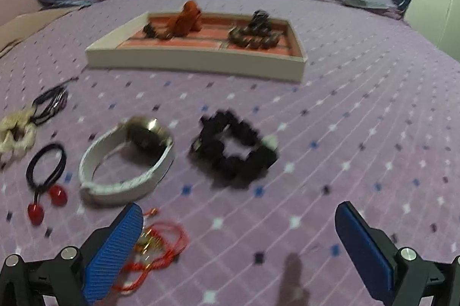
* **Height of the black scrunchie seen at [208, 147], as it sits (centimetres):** 2
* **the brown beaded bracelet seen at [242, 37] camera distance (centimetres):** 38
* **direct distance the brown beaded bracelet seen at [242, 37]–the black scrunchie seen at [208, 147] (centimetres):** 27
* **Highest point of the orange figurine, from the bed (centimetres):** 6
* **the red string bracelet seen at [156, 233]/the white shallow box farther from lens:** white shallow box
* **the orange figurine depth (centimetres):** 40
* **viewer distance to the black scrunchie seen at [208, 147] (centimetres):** 17
